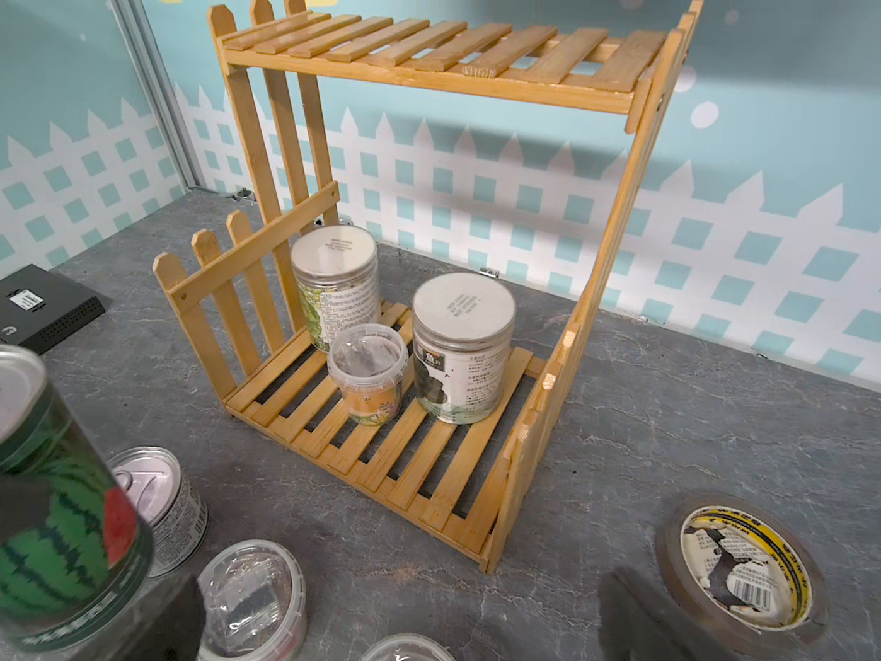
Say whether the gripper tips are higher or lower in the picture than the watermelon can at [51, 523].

Lower.

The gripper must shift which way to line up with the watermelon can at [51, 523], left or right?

Left.

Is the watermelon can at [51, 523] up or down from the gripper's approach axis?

Down.

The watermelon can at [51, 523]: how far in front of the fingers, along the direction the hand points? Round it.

0.07 m.

